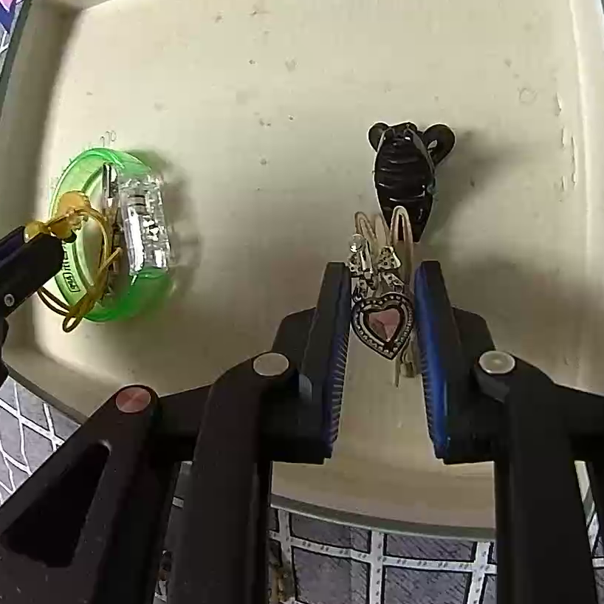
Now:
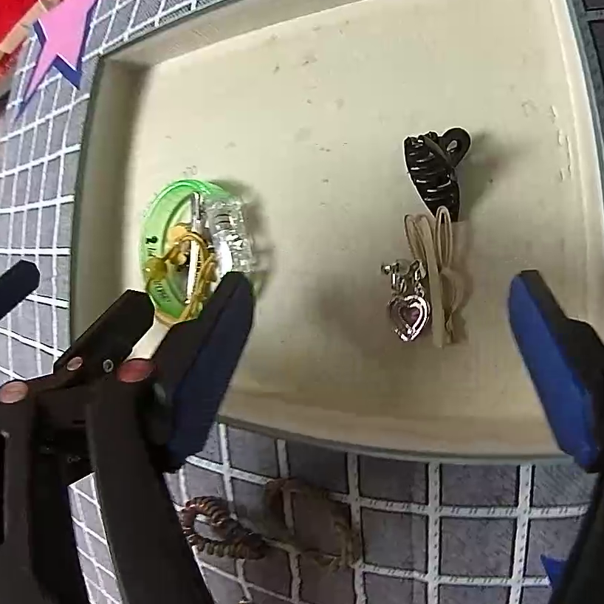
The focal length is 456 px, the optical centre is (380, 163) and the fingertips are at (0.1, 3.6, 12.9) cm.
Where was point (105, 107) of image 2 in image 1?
[27, 54]
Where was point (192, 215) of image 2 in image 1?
[103, 192]
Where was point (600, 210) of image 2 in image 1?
out of view
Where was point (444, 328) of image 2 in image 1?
[399, 360]
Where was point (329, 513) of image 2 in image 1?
[262, 548]
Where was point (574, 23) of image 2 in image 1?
out of view
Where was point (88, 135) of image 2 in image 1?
[5, 86]
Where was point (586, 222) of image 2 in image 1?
[588, 246]
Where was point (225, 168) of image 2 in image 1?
[149, 136]
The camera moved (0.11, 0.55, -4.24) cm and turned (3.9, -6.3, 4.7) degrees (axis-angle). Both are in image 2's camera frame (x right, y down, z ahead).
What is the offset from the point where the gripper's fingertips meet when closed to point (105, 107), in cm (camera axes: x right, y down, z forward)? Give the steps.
Same point in image 1: (27, 54)
Lens distortion: too large to triangulate
Depth ~ 26.8 cm
Right of the camera ~ -18.7 cm
Down from the camera ~ -3.8 cm
Offset = (right, down, depth) - fingertips = (-18.7, -3.8, 26.8) - (0.1, 3.6, 12.9) = (-18.8, -7.4, 13.9) cm
Would the fingertips close on that exact spot? no
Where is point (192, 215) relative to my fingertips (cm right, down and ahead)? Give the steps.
Same point in image 1: (103, 192)
Lens distortion: noticeable, but triangulation still works here
Without the rotation = (103, 192) rotated by (-3.9, 6.3, -4.7) degrees = (170, 240)
Disparity in y = 240 - 215 = 25 px
Pixels from centre = 240 - 163 = 77 px
Depth = (focal length * move down - pixels from centre * move ahead) / disparity = (456 * 0.55 - 77 * (-4.24)) / 25 = (250.8 - (-326.48)) / 25 = 577.28 / 25 = 23.1 cm
Right of the camera ~ -10.2 cm
Down from the camera ~ 2.8 cm
Offset = (right, down, depth) - fingertips = (-10.2, 2.8, 23.1) - (0.1, 3.6, 12.9) = (-10.3, -0.8, 10.2) cm
Would the fingertips close on that exact spot? no
